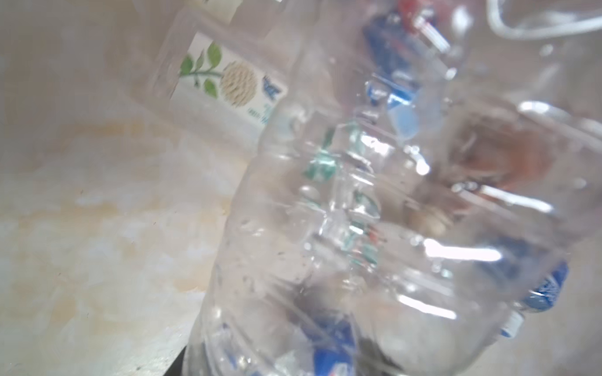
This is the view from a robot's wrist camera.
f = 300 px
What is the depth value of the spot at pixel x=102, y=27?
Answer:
18.7 centimetres.
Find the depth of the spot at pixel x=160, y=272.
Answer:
20.2 centimetres.
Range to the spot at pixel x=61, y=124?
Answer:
17.6 centimetres.
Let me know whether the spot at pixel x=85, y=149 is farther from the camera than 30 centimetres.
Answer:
Nope.
